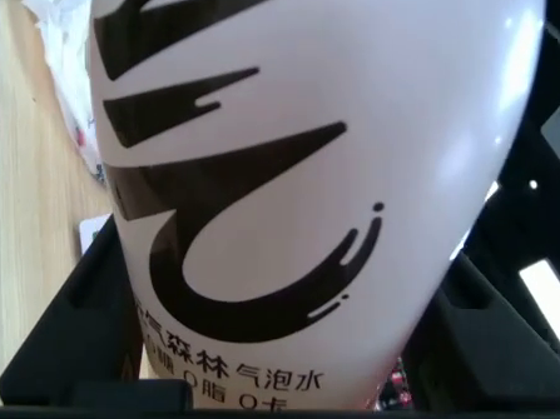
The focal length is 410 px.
(1) What distance separates the point at 264,243 from the camera?
Options: 10.5 cm | 6.1 cm | 18.0 cm | 3.5 cm
Solution: 6.1 cm
(2) Range to the point at 456,324?
Options: 7.9 cm | 3.3 cm | 5.1 cm
Solution: 7.9 cm
(3) how far away is the point at 335,325 from the camera in this shot
Options: 3.6 cm | 7.1 cm
Solution: 7.1 cm
(4) Calculate the distance from the point at 335,325 to the point at 264,243.
Options: 2.1 cm | 4.1 cm
Solution: 2.1 cm
(5) What distance separates the point at 291,249 from the camera?
Options: 3.8 cm | 6.1 cm
Solution: 6.1 cm
